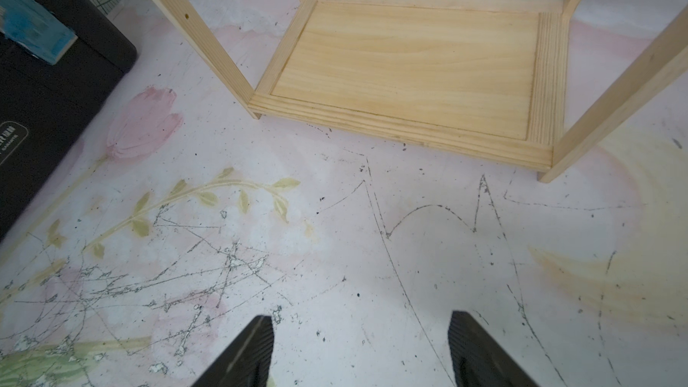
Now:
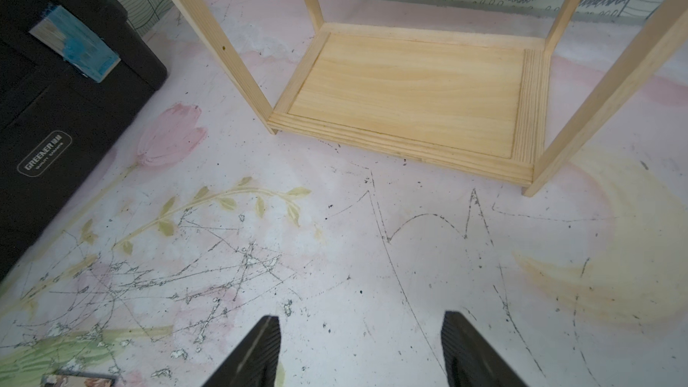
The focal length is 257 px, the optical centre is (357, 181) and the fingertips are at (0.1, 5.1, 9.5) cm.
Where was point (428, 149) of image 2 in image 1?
[431, 131]
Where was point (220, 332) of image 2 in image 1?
[202, 343]
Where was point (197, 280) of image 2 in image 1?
[176, 285]
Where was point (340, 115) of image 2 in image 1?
[330, 95]
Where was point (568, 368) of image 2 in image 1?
[594, 377]
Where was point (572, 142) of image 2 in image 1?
[606, 122]
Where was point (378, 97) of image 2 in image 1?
[372, 73]
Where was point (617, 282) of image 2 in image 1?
[648, 279]
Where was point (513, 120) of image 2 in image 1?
[527, 95]
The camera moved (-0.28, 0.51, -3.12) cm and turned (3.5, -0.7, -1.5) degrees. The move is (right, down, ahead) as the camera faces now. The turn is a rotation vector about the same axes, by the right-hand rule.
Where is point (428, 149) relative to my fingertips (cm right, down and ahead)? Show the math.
In image 1: (431, 131)
Lens distortion: small
Corrected for the turn = (431, 131) rotated by (-3.5, 0.7, 1.5) degrees = (435, 149)
Disparity in x = 435 - 428 = 7 px, too small to triangulate
Depth ≈ 26.2 cm
Right of the camera ≈ 7.2 cm
Down from the camera ≈ -3.0 cm
Offset = (right, down, depth) - fingertips = (7.2, -3.0, 26.2) - (0.1, 5.1, 9.5) = (7.1, -8.1, 16.7) cm
Between the fingers? no
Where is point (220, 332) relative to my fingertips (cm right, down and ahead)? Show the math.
In image 1: (202, 343)
Lens distortion: small
Corrected for the turn = (202, 343) rotated by (-3.5, 0.7, 1.5) degrees = (195, 360)
Disparity in y = 360 - 332 = 28 px
Pixels from centre = 360 - 181 = 179 px
Depth = (focal length · move down - pixels from centre · move ahead) / disparity = (257 · 0.51 - 179 · (-3.12)) / 28 = (131.07 - (-558.48)) / 28 = 689.55 / 28 = 24.6 cm
Right of the camera ≈ -13.2 cm
Down from the camera ≈ 13.6 cm
Offset = (right, down, depth) - fingertips = (-13.2, 13.6, 24.6) - (0.1, 5.1, 9.5) = (-13.3, 8.5, 15.1) cm
Between the fingers? no
